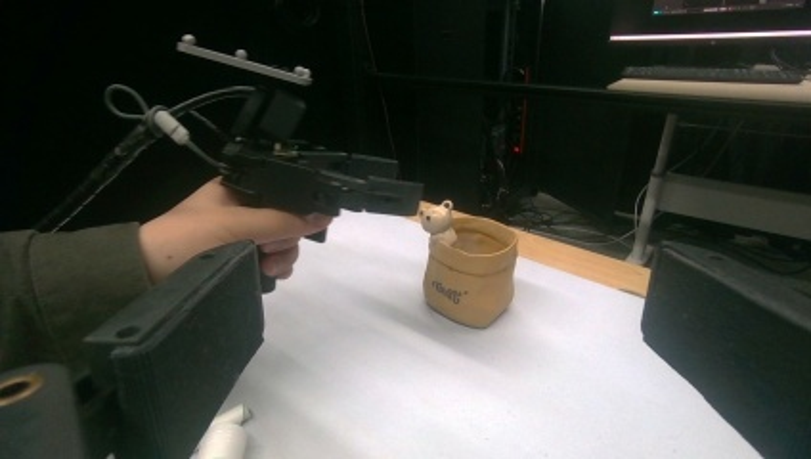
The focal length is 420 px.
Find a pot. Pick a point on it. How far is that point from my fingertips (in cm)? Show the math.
Where the fingertips would meet: at (438, 253), depth ≈ 11.2 cm
Pot: at (469, 268), depth ≈ 34.5 cm
Ahead = object depth - fingertip depth = 34.5 - 11.2 = 23.3 cm
Right of the fingertips ≈ 4.4 cm
Down from the fingertips ≈ 2.6 cm
Straight-line distance = √(ahead² + right² + down²) = √(23.3² + 4.4² + 2.6²) = 23.9 cm
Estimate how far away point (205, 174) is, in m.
1.244
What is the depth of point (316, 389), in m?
0.315
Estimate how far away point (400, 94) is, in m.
1.530
